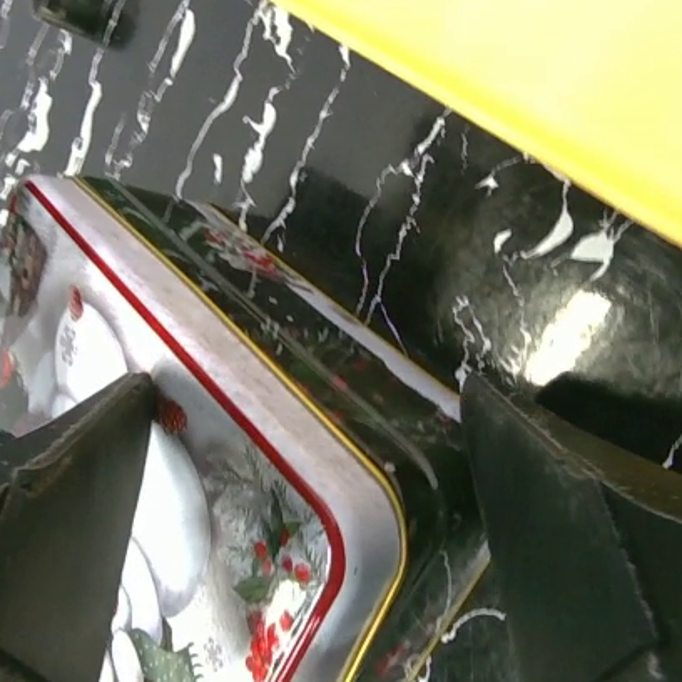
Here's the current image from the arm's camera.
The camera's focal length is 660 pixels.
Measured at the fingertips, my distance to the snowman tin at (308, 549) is 40 millimeters.
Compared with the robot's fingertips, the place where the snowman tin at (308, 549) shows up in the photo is lower.
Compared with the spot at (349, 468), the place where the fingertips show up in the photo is higher.
